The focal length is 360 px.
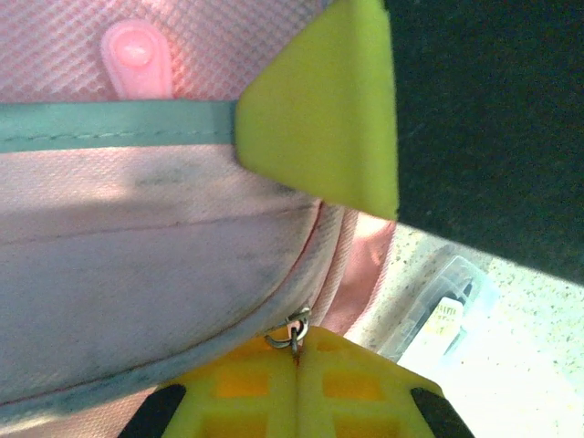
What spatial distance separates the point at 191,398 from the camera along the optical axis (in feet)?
0.198

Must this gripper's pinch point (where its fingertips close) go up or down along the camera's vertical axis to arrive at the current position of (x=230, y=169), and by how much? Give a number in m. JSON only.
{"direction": "up", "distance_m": 0.046}

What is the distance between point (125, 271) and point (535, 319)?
0.289 meters

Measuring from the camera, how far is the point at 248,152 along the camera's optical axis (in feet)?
0.256

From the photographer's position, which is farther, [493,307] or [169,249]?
[493,307]

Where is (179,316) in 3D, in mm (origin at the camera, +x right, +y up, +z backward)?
(-25, -22, -79)

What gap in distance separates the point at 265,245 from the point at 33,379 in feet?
0.183

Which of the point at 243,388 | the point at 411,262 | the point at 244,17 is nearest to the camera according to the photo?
the point at 243,388

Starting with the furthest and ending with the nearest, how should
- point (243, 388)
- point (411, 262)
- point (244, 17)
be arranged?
point (411, 262), point (244, 17), point (243, 388)

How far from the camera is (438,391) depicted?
0.062 m

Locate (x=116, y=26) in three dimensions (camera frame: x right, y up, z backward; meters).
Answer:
(-0.039, 0.042, -0.077)

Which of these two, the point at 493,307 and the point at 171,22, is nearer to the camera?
the point at 171,22

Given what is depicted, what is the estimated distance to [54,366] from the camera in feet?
0.244

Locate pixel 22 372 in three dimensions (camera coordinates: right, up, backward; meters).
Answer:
(-0.055, -0.032, -0.072)

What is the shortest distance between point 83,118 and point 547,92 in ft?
0.274

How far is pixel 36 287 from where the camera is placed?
0.077 meters

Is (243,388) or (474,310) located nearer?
(243,388)

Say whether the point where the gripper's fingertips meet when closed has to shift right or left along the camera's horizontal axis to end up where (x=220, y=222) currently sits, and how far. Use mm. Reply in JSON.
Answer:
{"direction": "left", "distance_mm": 19}

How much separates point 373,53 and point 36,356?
0.087m

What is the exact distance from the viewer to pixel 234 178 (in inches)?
3.38

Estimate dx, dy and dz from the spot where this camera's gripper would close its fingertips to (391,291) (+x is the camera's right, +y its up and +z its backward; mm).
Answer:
(63, -13, -136)

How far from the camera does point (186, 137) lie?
0.082 meters

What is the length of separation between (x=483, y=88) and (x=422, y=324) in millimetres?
217

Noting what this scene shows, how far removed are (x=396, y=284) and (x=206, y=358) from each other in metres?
0.179

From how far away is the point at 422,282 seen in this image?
0.236 m

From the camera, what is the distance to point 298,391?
0.062 metres

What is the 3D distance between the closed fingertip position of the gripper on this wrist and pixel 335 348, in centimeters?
1.8
